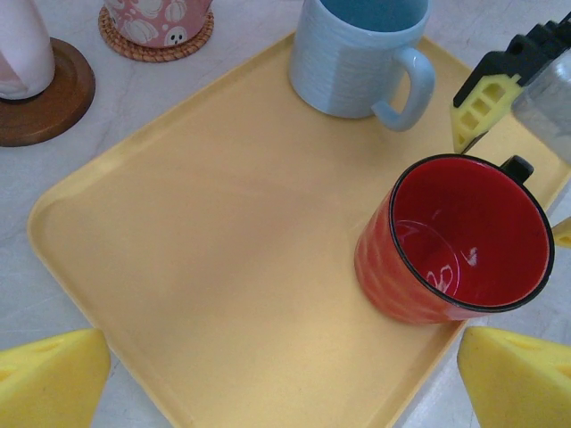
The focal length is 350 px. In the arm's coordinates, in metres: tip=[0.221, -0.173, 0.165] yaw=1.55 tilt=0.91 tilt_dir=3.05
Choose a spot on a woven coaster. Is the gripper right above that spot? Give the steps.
Woven coaster: at (129, 49)
Where the gripper would land: (262, 368)
Error right in the image ≈ -0.126 m
Error up in the image ≈ 0.264 m
Image right, in the arm's axes = (cos(yaw), sin(yaw)) = (cos(1.55), sin(1.55)) = (0.021, 1.000)
Image up, in the arm's axes = (-sin(yaw), cos(yaw)) = (-1.000, 0.021)
Move = error right × image right + error up × image up = -0.126 × (0.021, 1.000) + 0.264 × (-1.000, 0.021) = (-0.267, -0.120) m
Target = tip + move = (0.221, -0.173) + (-0.267, -0.120) = (-0.046, -0.293) m
Distance to move = √((-0.267)² + (-0.120)²) = 0.293 m
Lined up (within 0.02 m)? 0.293 ≥ 0.02, so no
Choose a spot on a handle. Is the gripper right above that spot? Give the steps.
Handle: at (419, 69)
Where the gripper would land: (262, 368)
Error right in the image ≈ 0.101 m
Error up in the image ≈ 0.185 m
Image right, in the arm's axes = (cos(yaw), sin(yaw)) = (cos(1.55), sin(1.55)) = (0.021, 1.000)
Image up, in the arm's axes = (-sin(yaw), cos(yaw)) = (-1.000, 0.021)
Move = error right × image right + error up × image up = 0.101 × (0.021, 1.000) + 0.185 × (-1.000, 0.021) = (-0.183, 0.105) m
Target = tip + move = (0.221, -0.173) + (-0.183, 0.105) = (0.038, -0.068) m
Distance to move = √((-0.183)² + 0.105²) = 0.211 m
Lined up (within 0.02 m)? 0.211 ≥ 0.02, so no
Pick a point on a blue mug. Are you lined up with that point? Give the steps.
Blue mug: at (353, 53)
Where the gripper would land: (262, 368)
Error right in the image ≈ 0.059 m
Error up in the image ≈ 0.203 m
Image right, in the arm's axes = (cos(yaw), sin(yaw)) = (cos(1.55), sin(1.55)) = (0.021, 1.000)
Image up, in the arm's axes = (-sin(yaw), cos(yaw)) = (-1.000, 0.021)
Move = error right × image right + error up × image up = 0.059 × (0.021, 1.000) + 0.203 × (-1.000, 0.021) = (-0.202, 0.063) m
Target = tip + move = (0.221, -0.173) + (-0.202, 0.063) = (0.019, -0.110) m
Distance to move = √((-0.202)² + 0.063²) = 0.212 m
Lined up (within 0.02 m)? 0.212 ≥ 0.02, so no
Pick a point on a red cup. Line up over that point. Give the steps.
Red cup: at (455, 245)
Where the gripper would land: (262, 368)
Error right in the image ≈ 0.140 m
Error up in the image ≈ 0.083 m
Image right, in the arm's axes = (cos(yaw), sin(yaw)) = (cos(1.55), sin(1.55)) = (0.021, 1.000)
Image up, in the arm's axes = (-sin(yaw), cos(yaw)) = (-1.000, 0.021)
Move = error right × image right + error up × image up = 0.140 × (0.021, 1.000) + 0.083 × (-1.000, 0.021) = (-0.080, 0.142) m
Target = tip + move = (0.221, -0.173) + (-0.080, 0.142) = (0.141, -0.031) m
Distance to move = √((-0.080)² + 0.142²) = 0.163 m
Lined up to begin with (within 0.02 m)? 0.163 ≥ 0.02, so no
